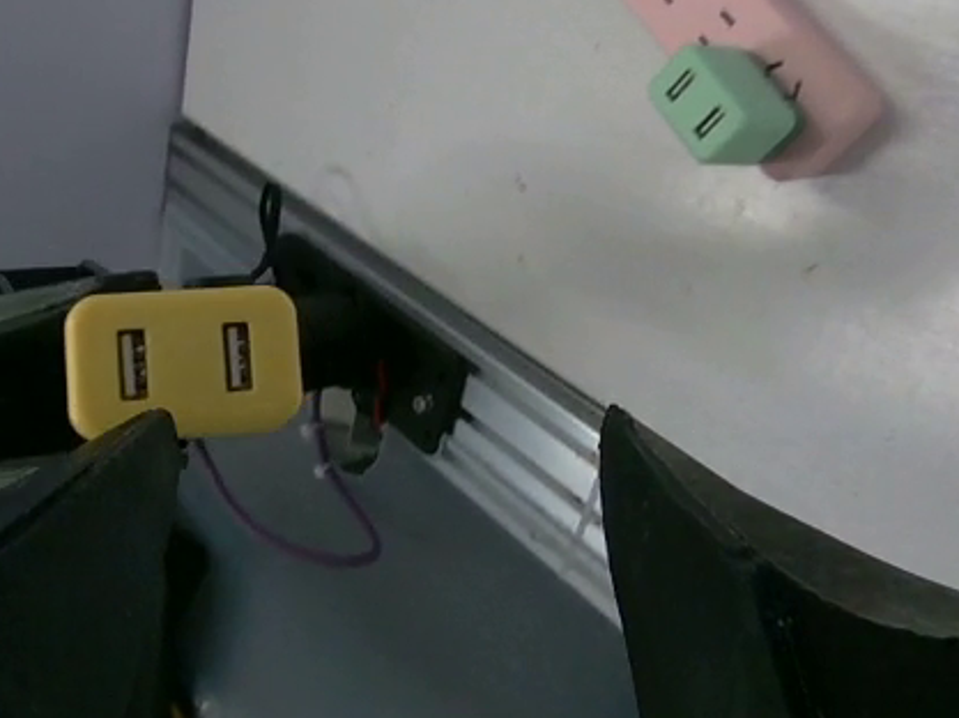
1. In image coordinates, must the green plug at (723, 104) move up or down to reach the yellow plug at (182, 360)?
Down.
2. When the green plug at (723, 104) is moved to the yellow plug at (182, 360), does it go right or left in the photo?
Left.
3. Is the green plug at (723, 104) under 3.8 in wide? (yes/no)
Yes.
